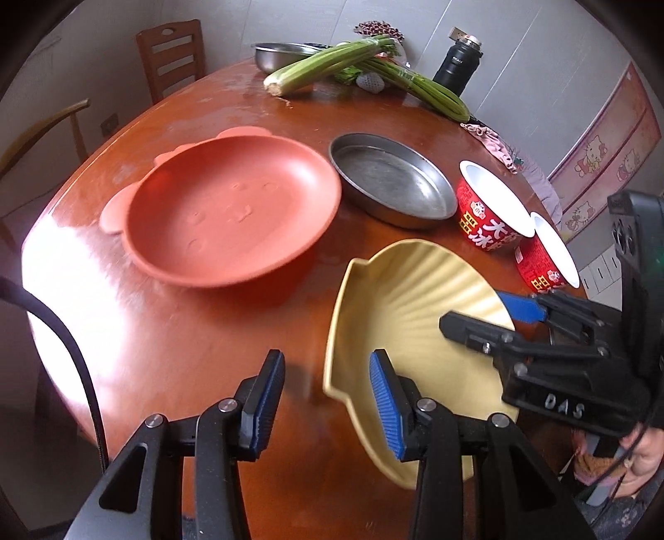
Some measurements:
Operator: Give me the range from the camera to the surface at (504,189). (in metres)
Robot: Approximately 0.237 m.
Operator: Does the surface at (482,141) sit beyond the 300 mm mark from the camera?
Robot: Yes.
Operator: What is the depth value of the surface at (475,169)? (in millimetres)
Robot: Approximately 232 mm.
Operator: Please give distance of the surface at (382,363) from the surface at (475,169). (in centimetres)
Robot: Approximately 25.5 cm.
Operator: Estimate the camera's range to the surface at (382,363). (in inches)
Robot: Approximately 4.2 in.
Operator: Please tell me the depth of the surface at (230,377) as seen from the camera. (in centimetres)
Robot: Approximately 11.9 cm.
